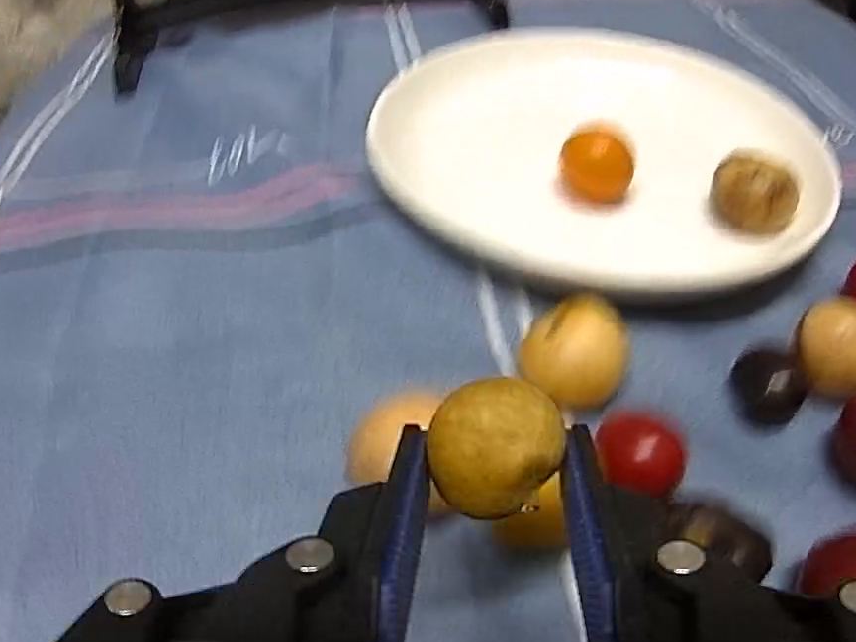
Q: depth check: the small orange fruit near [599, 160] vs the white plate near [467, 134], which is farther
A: The white plate is the more distant one.
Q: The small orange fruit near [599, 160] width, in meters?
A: The small orange fruit near [599, 160]: about 0.036 meters.
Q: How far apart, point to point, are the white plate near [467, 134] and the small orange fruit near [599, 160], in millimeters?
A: It's about 95 millimeters.
